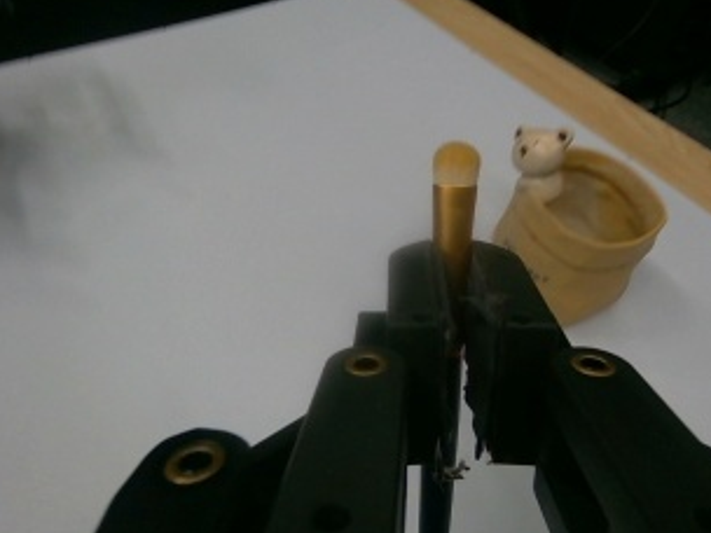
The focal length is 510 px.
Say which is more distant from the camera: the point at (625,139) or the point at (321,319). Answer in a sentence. From the camera's viewpoint, the farther of the point at (625,139) and the point at (321,319) is the point at (625,139).
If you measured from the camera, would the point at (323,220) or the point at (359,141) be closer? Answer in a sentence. Of the point at (323,220) and the point at (359,141), the shallower in depth is the point at (323,220).
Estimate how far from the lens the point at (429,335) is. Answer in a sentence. The depth of the point at (429,335) is 2.9 inches.
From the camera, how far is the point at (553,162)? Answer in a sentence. In this image, the depth of the point at (553,162) is roughly 9.8 inches.
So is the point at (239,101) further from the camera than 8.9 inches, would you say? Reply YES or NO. YES
